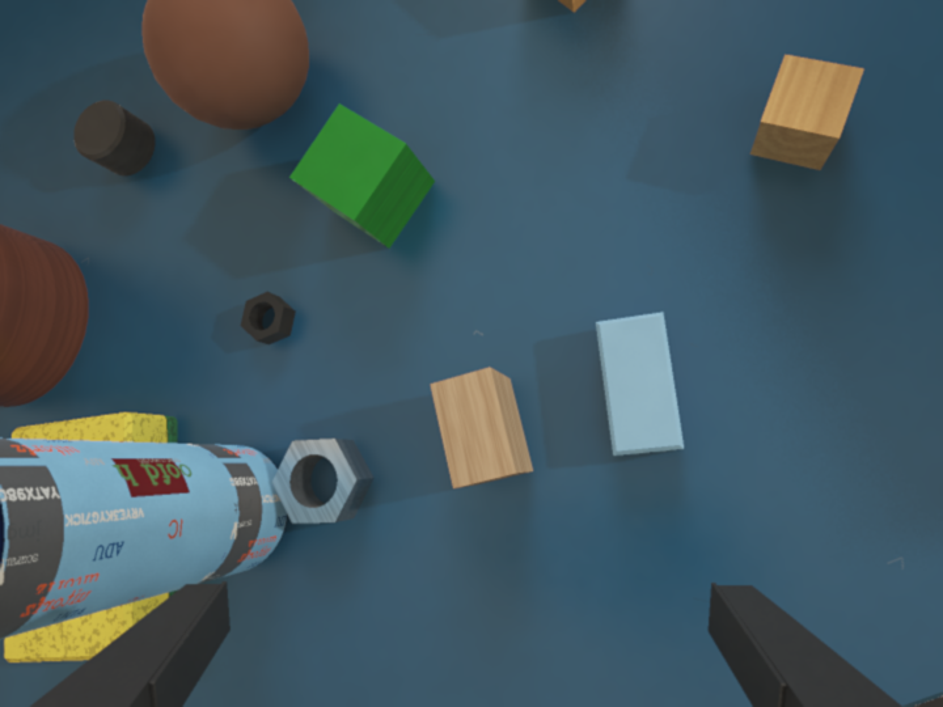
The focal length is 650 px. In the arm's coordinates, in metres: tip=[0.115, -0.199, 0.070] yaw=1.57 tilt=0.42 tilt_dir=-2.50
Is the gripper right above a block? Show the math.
Block: at (481, 428)
Spot straight below the gripper: (545, 543)
Offset right in the picture ~ -0.016 m
Offset up in the picture ~ 0.042 m
Picture right, in the arm's axes = (cos(yaw), sin(yaw)) = (cos(1.57), sin(1.57)) = (0.001, 1.000)
Picture up, in the arm's axes = (-sin(yaw), cos(yaw)) = (-1.000, 0.001)
Move = offset right * picture right + offset up * picture up = -0.016 * (0.001, 1.000) + 0.042 * (-1.000, 0.001) = (-0.042, -0.016) m
New position = tip + move = (0.115, -0.199) + (-0.042, -0.016) = (0.073, -0.215) m
Distance to move = sqrt((-0.042)**2 + (-0.016)**2) = 0.045 m
Lined up (within 0.02 m)? 0.045 >= 0.02, so no
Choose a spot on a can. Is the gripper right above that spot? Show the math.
Can: at (125, 523)
Spot straight below the gripper: (545, 543)
Offset right in the picture ~ -0.107 m
Offset up in the picture ~ 0.013 m
Picture right, in the arm's axes = (cos(yaw), sin(yaw)) = (cos(1.57), sin(1.57)) = (0.001, 1.000)
Picture up, in the arm's axes = (-sin(yaw), cos(yaw)) = (-1.000, 0.001)
Move = offset right * picture right + offset up * picture up = -0.107 * (0.001, 1.000) + 0.013 * (-1.000, 0.001) = (-0.013, -0.107) m
New position = tip + move = (0.115, -0.199) + (-0.013, -0.107) = (0.102, -0.306) m
Distance to move = sqrt((-0.013)**2 + (-0.107)**2) = 0.108 m
Lined up (within 0.02 m)? 0.108 >= 0.02, so no
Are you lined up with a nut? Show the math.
Nut: at (300, 485)
Spot straight below the gripper: (545, 543)
Offset right in the picture ~ -0.099 m
Offset up in the picture ~ 0.021 m
Picture right, in the arm's axes = (cos(yaw), sin(yaw)) = (cos(1.57), sin(1.57)) = (0.001, 1.000)
Picture up, in the arm's axes = (-sin(yaw), cos(yaw)) = (-1.000, 0.001)
Move = offset right * picture right + offset up * picture up = -0.099 * (0.001, 1.000) + 0.021 * (-1.000, 0.001) = (-0.021, -0.099) m
New position = tip + move = (0.115, -0.199) + (-0.021, -0.099) = (0.094, -0.298) m
Distance to move = sqrt((-0.021)**2 + (-0.099)**2) = 0.101 m
Lined up (within 0.02 m)? 0.101 >= 0.02, so no
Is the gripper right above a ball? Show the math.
Ball: at (227, 58)
Spot straight below the gripper: (545, 543)
Offset right in the picture ~ -0.112 m
Offset up in the picture ~ 0.185 m
Picture right, in the arm's axes = (cos(yaw), sin(yaw)) = (cos(1.57), sin(1.57)) = (0.001, 1.000)
Picture up, in the arm's axes = (-sin(yaw), cos(yaw)) = (-1.000, 0.001)
Move = offset right * picture right + offset up * picture up = -0.112 * (0.001, 1.000) + 0.185 * (-1.000, 0.001) = (-0.185, -0.112) m
New position = tip + move = (0.115, -0.199) + (-0.185, -0.112) = (-0.070, -0.311) m
Distance to move = sqrt((-0.185)**2 + (-0.112)**2) = 0.216 m
Lined up (within 0.02 m)? 0.216 >= 0.02, so no
